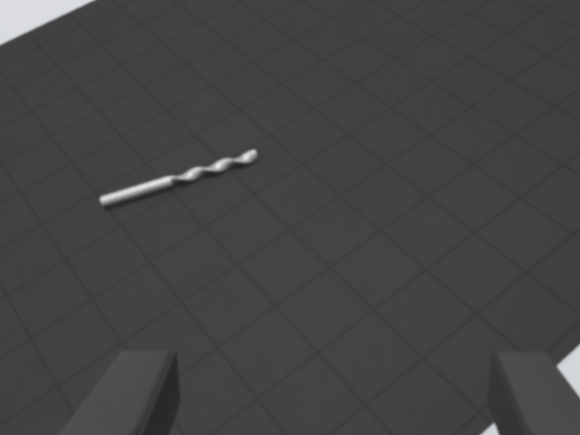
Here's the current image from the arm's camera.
1. How far is point column 390, row 270 located from point column 60, row 285 (cm)? Answer in a sentence.
It comes to 10 cm.
2. How far is point column 301, row 277 located from point column 268, row 240 (cm)? Answer in a sentence.
It comes to 2 cm.
3. How far is point column 244, row 128 located from point column 178, row 65 (cm)? Answer in a sentence.
It comes to 5 cm.
